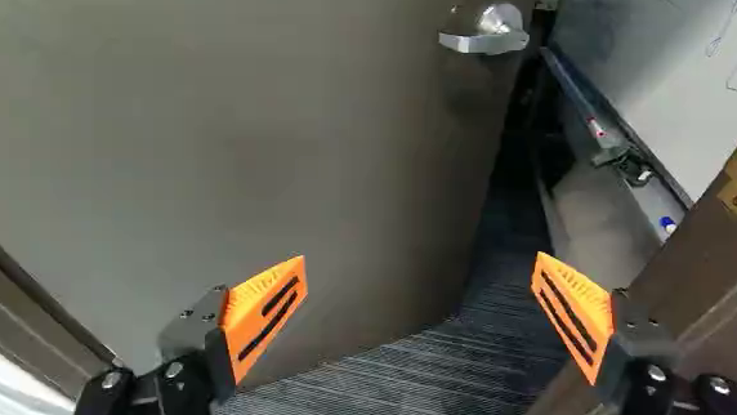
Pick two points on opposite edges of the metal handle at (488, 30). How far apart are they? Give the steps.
Actual size ~ 13.8 cm
Endpoints: (439, 39), (523, 24)
Size in pixels = sqrt((523 - 439)**2 + (39 - 24)**2) = 85 px
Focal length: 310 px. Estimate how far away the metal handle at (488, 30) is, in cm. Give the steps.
Distance = focal length * actual size / size in pixels = 310 * 13.8 / 85 = 50.3 cm
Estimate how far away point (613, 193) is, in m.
1.232
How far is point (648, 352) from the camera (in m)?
0.111
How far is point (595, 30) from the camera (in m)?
1.211
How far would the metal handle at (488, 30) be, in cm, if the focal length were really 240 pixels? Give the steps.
Distance = focal length * actual size / size in pixels = 240 * 13.8 / 85 = 39.0 cm
